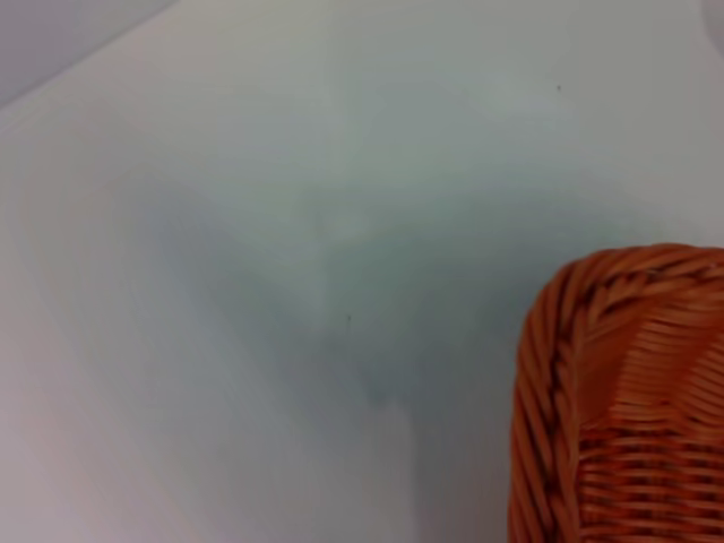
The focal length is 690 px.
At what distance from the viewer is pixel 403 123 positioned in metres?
0.305

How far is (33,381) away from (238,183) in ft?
0.360

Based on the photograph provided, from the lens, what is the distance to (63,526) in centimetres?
23.6

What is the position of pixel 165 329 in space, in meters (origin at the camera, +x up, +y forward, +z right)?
(-0.021, 0.265, -0.072)

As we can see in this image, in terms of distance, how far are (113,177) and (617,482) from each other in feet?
0.750

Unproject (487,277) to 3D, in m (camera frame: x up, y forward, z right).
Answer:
(-0.001, 0.277, 0.053)

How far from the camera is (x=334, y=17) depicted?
0.328 meters

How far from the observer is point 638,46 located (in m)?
0.324

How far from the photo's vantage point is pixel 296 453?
24.8 centimetres

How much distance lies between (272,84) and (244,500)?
179mm

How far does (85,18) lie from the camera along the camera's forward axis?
29.9 centimetres

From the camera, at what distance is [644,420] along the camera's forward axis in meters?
0.249

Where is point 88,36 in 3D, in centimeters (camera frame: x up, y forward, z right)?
(10.5, 30.7, -11.7)

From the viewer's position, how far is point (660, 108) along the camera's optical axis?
311 mm

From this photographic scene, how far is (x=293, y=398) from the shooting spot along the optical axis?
0.838 feet

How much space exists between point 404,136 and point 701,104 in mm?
135

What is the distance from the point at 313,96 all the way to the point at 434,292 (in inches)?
4.20

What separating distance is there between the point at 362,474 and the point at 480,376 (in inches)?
2.26
